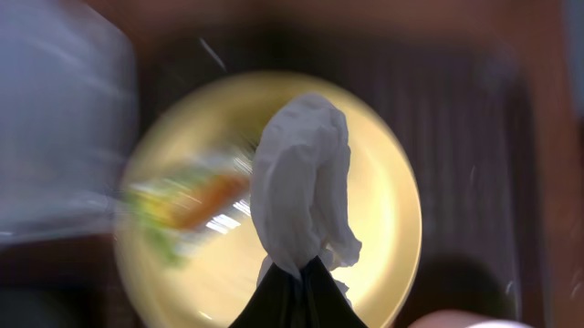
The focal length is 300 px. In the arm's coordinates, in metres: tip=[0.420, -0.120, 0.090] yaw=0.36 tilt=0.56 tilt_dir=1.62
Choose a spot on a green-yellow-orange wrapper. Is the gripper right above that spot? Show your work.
Green-yellow-orange wrapper: at (187, 202)
Going straight down, the gripper lands at: (265, 228)
Offset right in the image ≈ -0.046 m
Offset up in the image ≈ 0.016 m
Image right, in the arm's axes = (cos(yaw), sin(yaw)) = (cos(0.36), sin(0.36)) = (0.936, 0.352)
Image up, in the arm's axes = (-sin(yaw), cos(yaw)) = (-0.352, 0.936)
Move = offset right × image right + offset up × image up = -0.046 × (0.936, 0.352) + 0.016 × (-0.352, 0.936) = (-0.049, -0.001) m
Target = tip + move = (0.420, -0.120) + (-0.049, -0.001) = (0.371, -0.121) m
Distance to move = √((-0.049)² + (-0.001)²) = 0.049 m
Lined up (within 0.02 m)? 0.049 ≥ 0.02, so no
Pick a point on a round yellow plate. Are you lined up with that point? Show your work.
Round yellow plate: at (383, 182)
Going straight down, the gripper lands at: (265, 228)
Offset right in the image ≈ 0.076 m
Offset up in the image ≈ 0.029 m
Image right, in the arm's axes = (cos(yaw), sin(yaw)) = (cos(0.36), sin(0.36)) = (0.936, 0.352)
Image up, in the arm's axes = (-sin(yaw), cos(yaw)) = (-0.352, 0.936)
Move = offset right × image right + offset up × image up = 0.076 × (0.936, 0.352) + 0.029 × (-0.352, 0.936) = (0.061, 0.054) m
Target = tip + move = (0.420, -0.120) + (0.061, 0.054) = (0.481, -0.066) m
Distance to move = √(0.061² + 0.054²) = 0.081 m
Lined up (within 0.02 m)? 0.081 ≥ 0.02, so no
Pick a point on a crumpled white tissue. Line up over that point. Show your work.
Crumpled white tissue: at (306, 173)
Going straight down, the gripper lands at: (265, 228)
Offset right in the image ≈ 0.002 m
Offset up in the image ≈ 0.030 m
Image right, in the arm's axes = (cos(yaw), sin(yaw)) = (cos(0.36), sin(0.36)) = (0.936, 0.352)
Image up, in the arm's axes = (-sin(yaw), cos(yaw)) = (-0.352, 0.936)
Move = offset right × image right + offset up × image up = 0.002 × (0.936, 0.352) + 0.030 × (-0.352, 0.936) = (-0.009, 0.029) m
Target = tip + move = (0.420, -0.120) + (-0.009, 0.029) = (0.411, -0.091) m
Distance to move = √((-0.009)² + 0.029²) = 0.030 m
Lined up already (within 0.02 m)? 0.030 ≥ 0.02, so no
